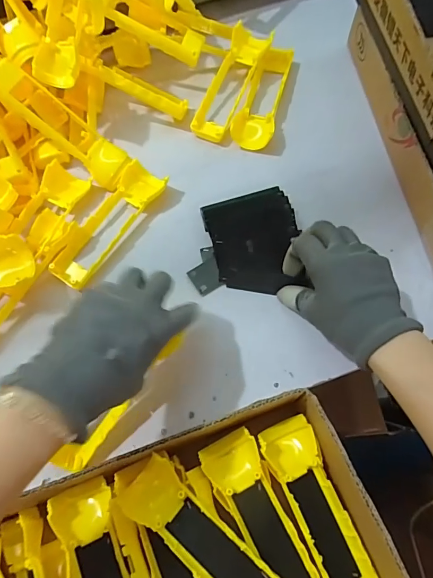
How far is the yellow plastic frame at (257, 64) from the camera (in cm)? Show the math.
Edge pixels: (273, 34), (231, 139)
Actual span ~ 14.5 cm
Span in pixels = sqrt((273 - 231)**2 + (139 - 34)**2) = 113 px
Focal length ~ 380 px
Depth = focal length * actual span / span in pixels = 380 * 14.5 / 113 = 48.8 cm
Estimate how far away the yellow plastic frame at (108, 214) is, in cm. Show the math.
Edge pixels: (149, 172), (62, 281)
Actual span ~ 15.7 cm
Span in pixels = sqrt((149 - 62)**2 + (281 - 172)**2) = 139 px
Depth = focal length * actual span / span in pixels = 380 * 15.7 / 139 = 42.9 cm
